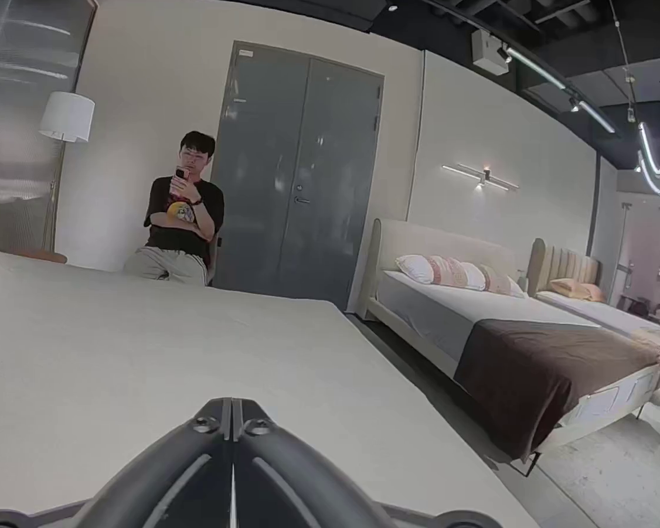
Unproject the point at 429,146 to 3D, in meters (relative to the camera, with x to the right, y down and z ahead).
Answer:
(1.045, -1.145, 3.176)

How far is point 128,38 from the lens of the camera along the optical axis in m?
2.121

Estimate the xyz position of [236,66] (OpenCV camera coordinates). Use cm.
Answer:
(-72.2, -172.7, 249.1)

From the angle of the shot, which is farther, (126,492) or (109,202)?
(109,202)

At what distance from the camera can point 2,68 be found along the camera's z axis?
1.056 m

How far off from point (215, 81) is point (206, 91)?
12.4 cm

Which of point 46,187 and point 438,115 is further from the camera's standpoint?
point 438,115

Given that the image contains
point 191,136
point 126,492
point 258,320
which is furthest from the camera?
point 191,136

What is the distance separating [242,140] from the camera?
2.633m

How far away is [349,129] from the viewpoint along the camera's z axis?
9.552 ft

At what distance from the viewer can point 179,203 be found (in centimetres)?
166.4

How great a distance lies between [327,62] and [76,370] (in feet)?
10.163

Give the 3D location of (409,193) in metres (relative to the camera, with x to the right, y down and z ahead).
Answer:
(0.795, -0.676, 3.209)

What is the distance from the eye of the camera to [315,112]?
278.6 centimetres

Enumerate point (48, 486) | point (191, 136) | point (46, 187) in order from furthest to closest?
point (46, 187)
point (191, 136)
point (48, 486)

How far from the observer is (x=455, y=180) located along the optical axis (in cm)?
332.9

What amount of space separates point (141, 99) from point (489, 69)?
147.50 inches

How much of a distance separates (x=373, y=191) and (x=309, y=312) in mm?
2117

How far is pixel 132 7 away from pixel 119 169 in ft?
5.283

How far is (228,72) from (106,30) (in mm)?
1265

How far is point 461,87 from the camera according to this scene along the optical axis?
3194 mm

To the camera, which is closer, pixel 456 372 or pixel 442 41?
pixel 456 372

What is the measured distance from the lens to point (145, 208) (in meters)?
2.454
